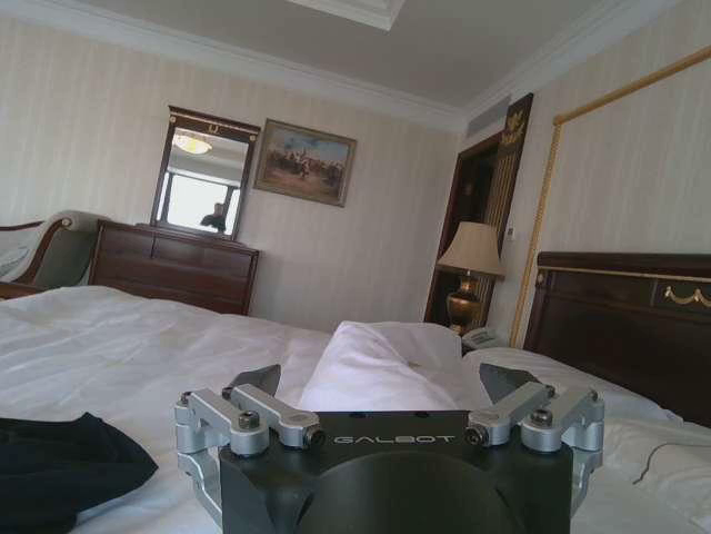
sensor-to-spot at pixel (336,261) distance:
3.8 m
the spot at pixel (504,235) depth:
2.8 m
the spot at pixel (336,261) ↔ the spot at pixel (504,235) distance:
1.5 m
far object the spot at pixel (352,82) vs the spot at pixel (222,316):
the spot at pixel (352,82)
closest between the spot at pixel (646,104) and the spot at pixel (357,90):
the spot at pixel (646,104)
